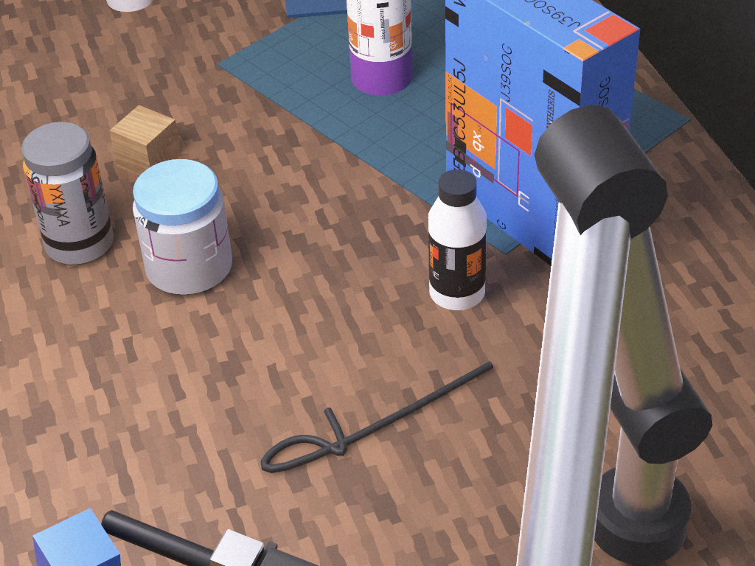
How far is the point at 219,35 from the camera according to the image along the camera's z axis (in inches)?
60.10

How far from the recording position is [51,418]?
3.846ft

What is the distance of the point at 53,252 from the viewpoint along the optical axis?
1284 millimetres

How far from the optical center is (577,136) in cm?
80.6

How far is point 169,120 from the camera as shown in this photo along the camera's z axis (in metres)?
1.36

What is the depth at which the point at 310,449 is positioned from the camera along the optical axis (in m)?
1.14

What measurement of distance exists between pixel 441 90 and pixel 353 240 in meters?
0.22

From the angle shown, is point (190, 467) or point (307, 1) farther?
point (307, 1)

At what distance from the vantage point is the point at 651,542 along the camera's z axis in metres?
1.03

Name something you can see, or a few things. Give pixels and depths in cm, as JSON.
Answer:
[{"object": "cube", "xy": [144, 140], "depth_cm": 134.4}]

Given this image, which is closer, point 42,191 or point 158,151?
point 42,191

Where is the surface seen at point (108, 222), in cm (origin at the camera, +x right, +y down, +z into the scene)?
(-23.1, -5.2, 129.0)

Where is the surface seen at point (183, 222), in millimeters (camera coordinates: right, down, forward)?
(-156, -48, 1204)

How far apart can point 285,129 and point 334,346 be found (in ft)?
0.94

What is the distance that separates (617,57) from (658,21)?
3.472 feet

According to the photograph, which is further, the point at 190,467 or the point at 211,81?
the point at 211,81

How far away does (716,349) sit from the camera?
1.20 meters

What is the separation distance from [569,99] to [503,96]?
0.08 metres
